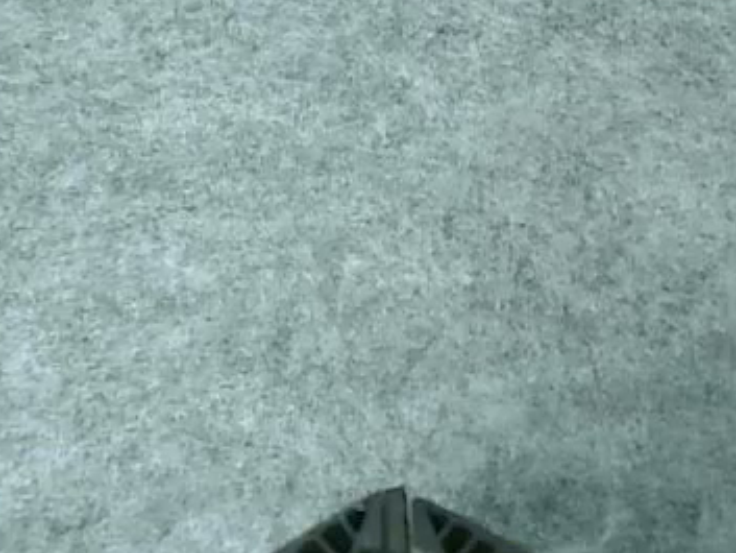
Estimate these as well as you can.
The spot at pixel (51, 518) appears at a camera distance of eighteen centimetres.
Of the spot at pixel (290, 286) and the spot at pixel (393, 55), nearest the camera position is the spot at pixel (290, 286).
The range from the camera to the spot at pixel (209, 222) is twenty-two centimetres.
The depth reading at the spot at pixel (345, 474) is eighteen centimetres.
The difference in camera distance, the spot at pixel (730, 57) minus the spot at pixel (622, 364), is five centimetres.
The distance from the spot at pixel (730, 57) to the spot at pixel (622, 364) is ten centimetres.
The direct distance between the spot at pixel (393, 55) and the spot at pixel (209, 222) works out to seven centimetres.
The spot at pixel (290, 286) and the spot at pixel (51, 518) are seven centimetres apart.
